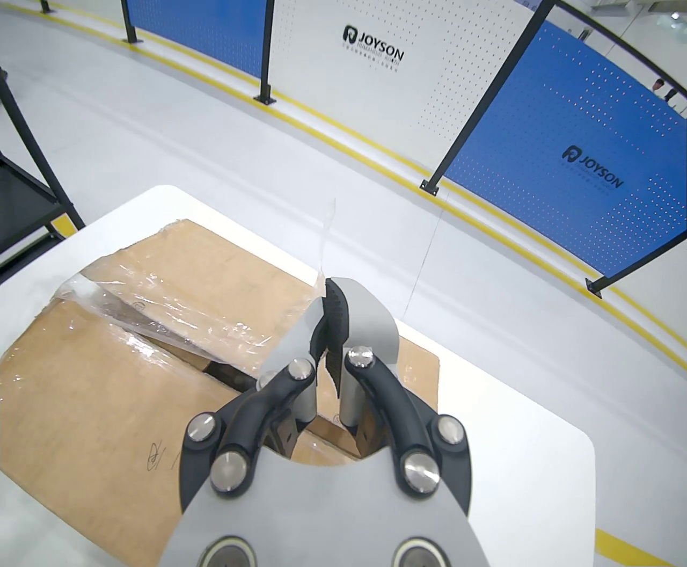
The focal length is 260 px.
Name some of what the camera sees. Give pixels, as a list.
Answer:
- black rack (21, 205)
- thin clear tape strip (328, 219)

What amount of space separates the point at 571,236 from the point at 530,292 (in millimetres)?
591

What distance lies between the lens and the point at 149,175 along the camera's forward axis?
1222 millimetres

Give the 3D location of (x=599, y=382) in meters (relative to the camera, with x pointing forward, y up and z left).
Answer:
(1.359, -0.529, -1.440)

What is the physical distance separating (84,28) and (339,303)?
352.0 centimetres

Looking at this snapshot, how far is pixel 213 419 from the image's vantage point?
0.071 metres

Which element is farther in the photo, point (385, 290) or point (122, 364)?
point (385, 290)

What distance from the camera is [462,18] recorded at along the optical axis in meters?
1.268

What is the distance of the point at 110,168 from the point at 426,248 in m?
1.685

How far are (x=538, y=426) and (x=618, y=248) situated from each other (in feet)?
6.662

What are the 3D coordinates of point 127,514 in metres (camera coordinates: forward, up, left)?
(0.152, -0.142, 0.132)

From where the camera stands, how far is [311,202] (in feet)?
4.801

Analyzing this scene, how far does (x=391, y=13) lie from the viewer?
134.6 cm

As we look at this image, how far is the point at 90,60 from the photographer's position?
1628 mm

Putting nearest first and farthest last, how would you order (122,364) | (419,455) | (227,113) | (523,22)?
(419,455)
(122,364)
(523,22)
(227,113)

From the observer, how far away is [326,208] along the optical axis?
147.7 centimetres

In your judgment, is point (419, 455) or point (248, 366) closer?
point (419, 455)

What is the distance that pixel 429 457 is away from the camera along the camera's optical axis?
6.3 cm
